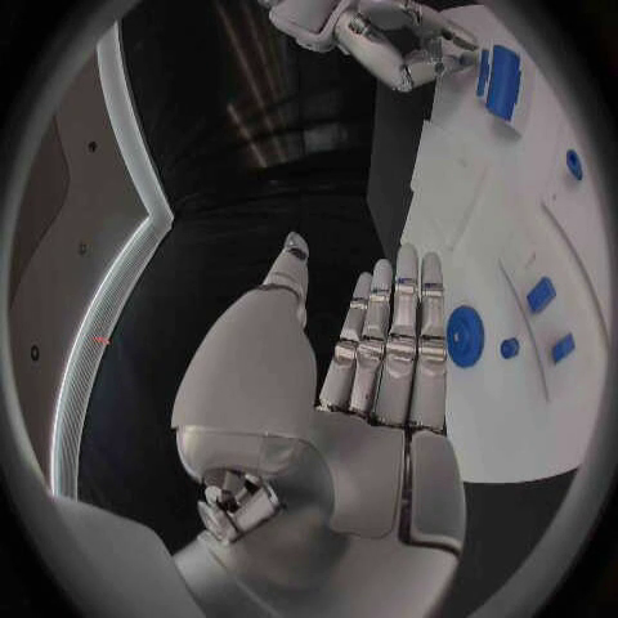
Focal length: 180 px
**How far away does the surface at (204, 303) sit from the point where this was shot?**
84.9 cm.

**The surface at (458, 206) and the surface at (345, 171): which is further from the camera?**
The surface at (345, 171).

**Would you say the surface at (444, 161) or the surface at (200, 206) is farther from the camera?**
The surface at (200, 206).

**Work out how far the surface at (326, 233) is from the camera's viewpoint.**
101.2 cm.

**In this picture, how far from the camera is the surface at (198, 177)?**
108.8 cm.

